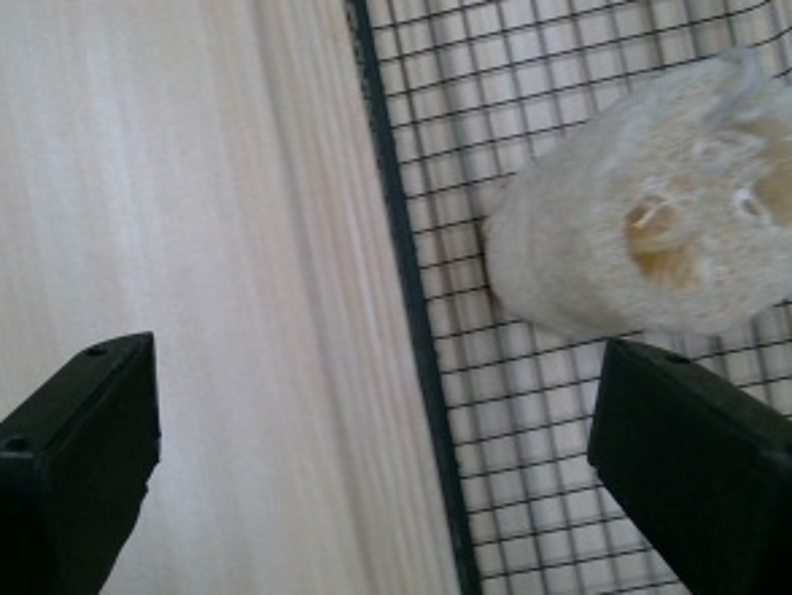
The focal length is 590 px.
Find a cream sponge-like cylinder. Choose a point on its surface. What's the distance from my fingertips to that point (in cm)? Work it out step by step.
Where the fingertips would meet: at (362, 367), depth ≈ 11.2 cm
Cream sponge-like cylinder: at (655, 230), depth ≈ 13.6 cm
Ahead = object depth − fingertip depth = 13.6 − 11.2 = 2.4 cm
Right of the fingertips ≈ 7.1 cm
Down from the fingertips ≈ -3.0 cm
Distance = √(ahead² + right² + down²) = √(2.4² + 7.1² + (-3.0)²) = 8.1 cm
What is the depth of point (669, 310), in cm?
13.7
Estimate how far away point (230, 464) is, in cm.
22.4
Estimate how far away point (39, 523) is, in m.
0.065
